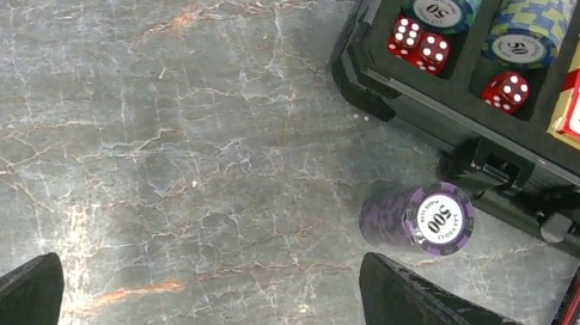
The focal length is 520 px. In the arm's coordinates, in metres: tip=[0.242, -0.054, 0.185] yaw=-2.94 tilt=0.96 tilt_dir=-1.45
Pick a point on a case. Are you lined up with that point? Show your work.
Case: pixel (520, 171)
Where the gripper would land if lowered vertically: (180, 252)
Error right in the image ≈ 0.185 m
Error up in the image ≈ 0.045 m
Image right, in the arm's axes = (cos(yaw), sin(yaw)) = (cos(-2.94), sin(-2.94)) = (-0.980, -0.200)
Image up, in the arm's axes = (-sin(yaw), cos(yaw)) = (0.200, -0.980)
Move = error right × image right + error up × image up = 0.185 × (-0.980, -0.200) + 0.045 × (0.200, -0.980) = (-0.172, -0.081) m
New position = tip + move = (0.242, -0.054) + (-0.172, -0.081) = (0.070, -0.135) m
Distance to move = √((-0.172)² + (-0.081)²) = 0.190 m
Lined up (within 0.02 m)? 0.190 ≥ 0.02, so no
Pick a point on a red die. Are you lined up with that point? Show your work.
Red die: pixel (506, 92)
Where the gripper would land if lowered vertically: (180, 252)
Error right in the image ≈ 0.181 m
Error up in the image ≈ 0.090 m
Image right, in the arm's axes = (cos(yaw), sin(yaw)) = (cos(-2.94), sin(-2.94)) = (-0.980, -0.200)
Image up, in the arm's axes = (-sin(yaw), cos(yaw)) = (0.200, -0.980)
Move = error right × image right + error up × image up = 0.181 × (-0.980, -0.200) + 0.090 × (0.200, -0.980) = (-0.159, -0.124) m
New position = tip + move = (0.242, -0.054) + (-0.159, -0.124) = (0.083, -0.178) m
Distance to move = √((-0.159)² + (-0.124)²) = 0.202 m
Lined up (within 0.02 m)? 0.202 ≥ 0.02, so no
